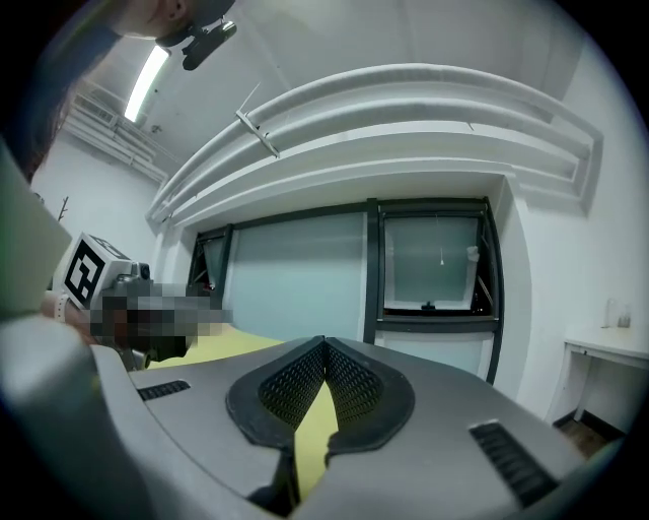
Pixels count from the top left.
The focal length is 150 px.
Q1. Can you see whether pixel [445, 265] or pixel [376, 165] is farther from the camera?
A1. pixel [445, 265]

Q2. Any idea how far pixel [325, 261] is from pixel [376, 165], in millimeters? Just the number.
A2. 799

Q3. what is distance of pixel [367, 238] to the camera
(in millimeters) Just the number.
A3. 1042

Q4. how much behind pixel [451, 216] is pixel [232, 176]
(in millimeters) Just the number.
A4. 267

